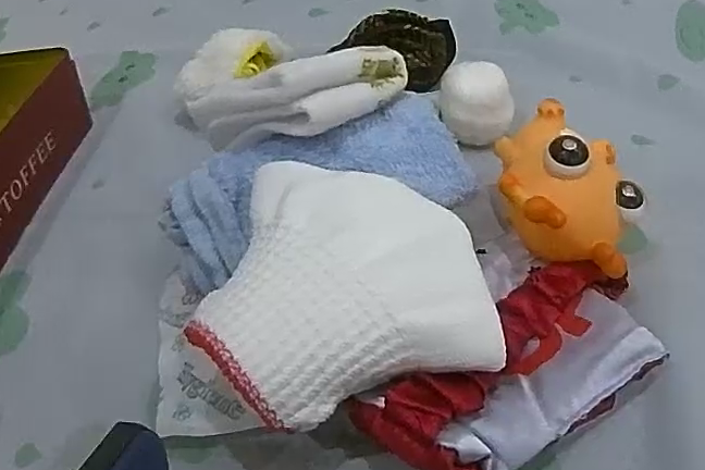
Relative to the photo, should the white ball at (x=473, y=100) be pushed down or up so it arrives at the orange plush toy at (x=564, y=194)?
A) up
B) down
-> B
With the blue towel at (x=407, y=145) as the goal, is the required motion of the orange plush toy at (x=564, y=194) to the left or to the right in the image?
A) right
B) left
-> B
Using the wrist camera's axes, express the position of the white ball at (x=473, y=100) relative to the white knit glove at (x=358, y=286) as left/right, up/down and forward/back distances.
A) 1 inch to the right; 3 inches up; 5 inches forward
B) 1 inch to the right; 3 inches down; 5 inches forward
C) 1 inch to the left; 3 inches up; 5 inches forward
D) 1 inch to the left; 3 inches down; 5 inches forward
-> A
Is the white knit glove at (x=358, y=286) under 2 inches wide?
A) Yes
B) No
-> B
The blue towel at (x=407, y=145) doesn't move. Which direction in the frame, up or down, does the white knit glove at (x=358, y=286) have to travel to reach it?
A) down
B) up
-> B
